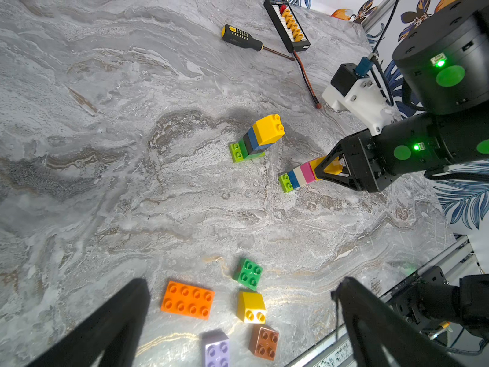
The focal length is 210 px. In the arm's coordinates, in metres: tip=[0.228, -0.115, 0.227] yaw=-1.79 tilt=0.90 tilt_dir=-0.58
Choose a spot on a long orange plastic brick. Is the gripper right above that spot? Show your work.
Long orange plastic brick: pixel (187, 300)
Where the gripper would land: (180, 267)
Error right in the image: about 0.011 m
Error up in the image: about -0.036 m
Image right, in the arm's axes = (cos(yaw), sin(yaw)) = (cos(-1.79), sin(-1.79)) = (-0.217, -0.976)
Image up, in the arm's axes = (-sin(yaw), cos(yaw)) = (0.976, -0.217)
Move = error right * image right + error up * image up = 0.011 * (-0.217, -0.976) + (-0.036) * (0.976, -0.217) = (-0.038, -0.003) m
Goal = tip + move = (0.228, -0.115) + (-0.038, -0.003) = (0.190, -0.118) m
Length of the move = sqrt((-0.038)^2 + (-0.003)^2) = 0.038 m
Lined up (within 0.02 m)? 0.038 >= 0.02, so no
